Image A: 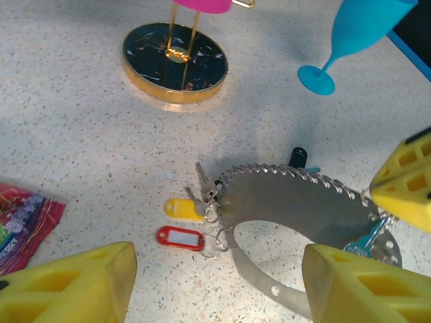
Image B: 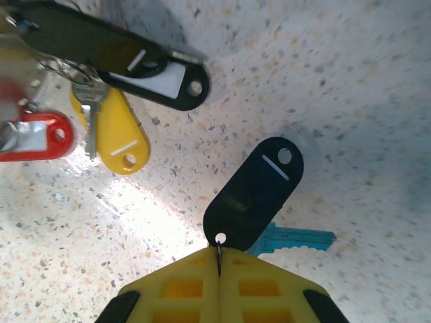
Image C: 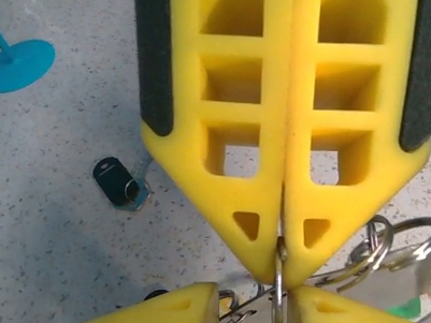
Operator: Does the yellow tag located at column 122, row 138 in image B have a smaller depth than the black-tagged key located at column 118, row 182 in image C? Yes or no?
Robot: Yes.
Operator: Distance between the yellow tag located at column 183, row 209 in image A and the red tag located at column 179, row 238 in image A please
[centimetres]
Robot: 3.2 cm.
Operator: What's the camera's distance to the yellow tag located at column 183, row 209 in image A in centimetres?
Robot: 28.5 cm.
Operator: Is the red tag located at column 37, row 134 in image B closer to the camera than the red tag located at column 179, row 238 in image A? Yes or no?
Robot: Yes.
